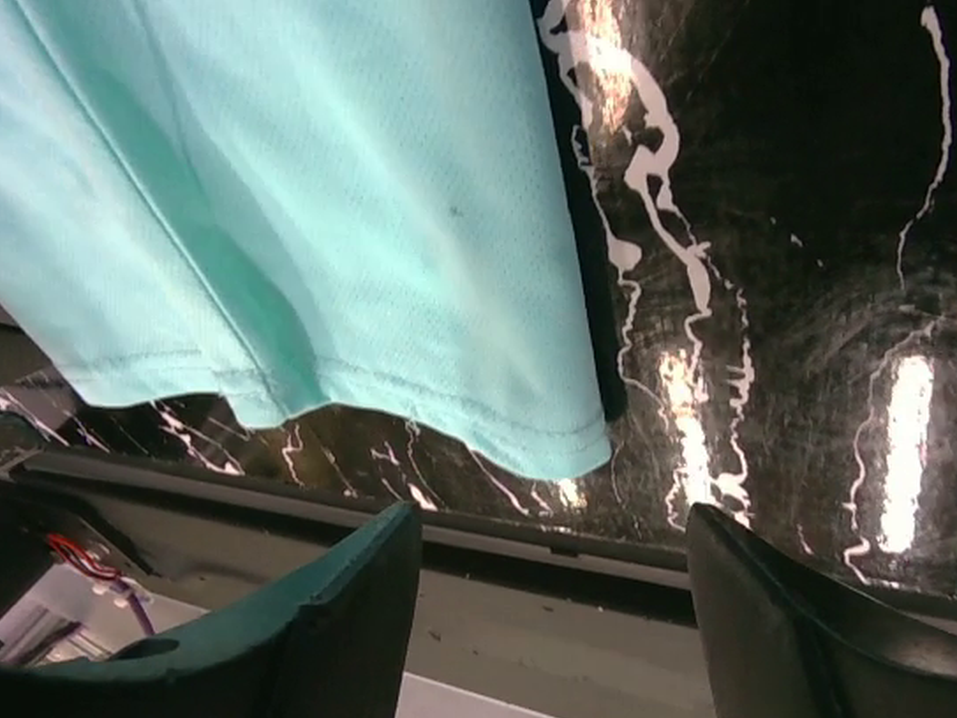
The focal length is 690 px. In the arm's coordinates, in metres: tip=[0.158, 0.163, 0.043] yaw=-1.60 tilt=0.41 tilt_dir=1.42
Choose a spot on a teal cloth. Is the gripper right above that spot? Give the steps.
Teal cloth: pixel (284, 205)
Going straight down, the gripper lands at: (588, 451)
Offset right in the picture: about -0.076 m
Offset up in the picture: about 0.044 m
Picture right, in the arm's axes = (cos(yaw), sin(yaw)) = (cos(-1.60), sin(-1.60)) = (-0.029, -1.000)
Picture up, in the arm's axes = (-sin(yaw), cos(yaw)) = (1.000, -0.029)
Move = offset right * picture right + offset up * picture up = -0.076 * (-0.029, -1.000) + 0.044 * (1.000, -0.029) = (0.046, 0.075) m
New position = tip + move = (0.158, 0.163) + (0.046, 0.075) = (0.204, 0.238) m
Distance to move = sqrt(0.046^2 + 0.075^2) = 0.088 m
Lined up (within 0.02 m)? 0.088 >= 0.02, so no
